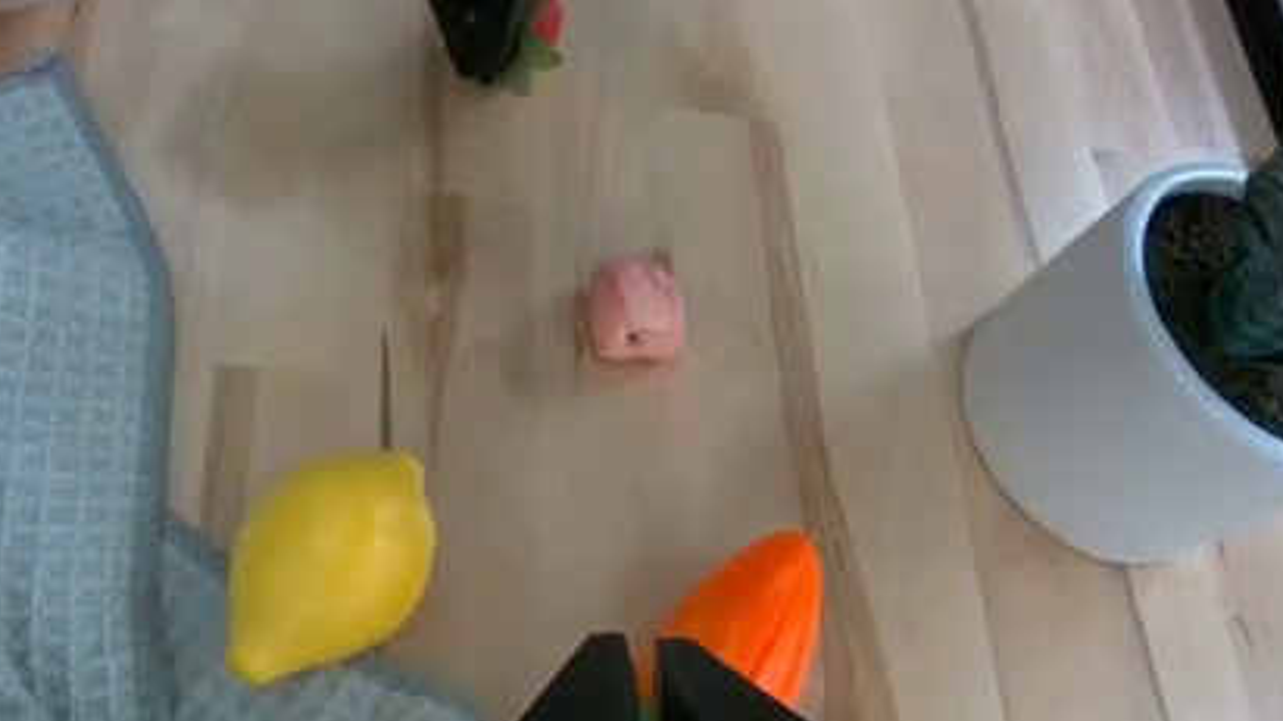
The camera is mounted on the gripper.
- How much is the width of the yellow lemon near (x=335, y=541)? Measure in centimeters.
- 4.4 cm
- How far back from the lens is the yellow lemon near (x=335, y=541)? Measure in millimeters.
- 221 mm
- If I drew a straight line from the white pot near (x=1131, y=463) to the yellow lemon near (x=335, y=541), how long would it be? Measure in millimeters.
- 212 mm
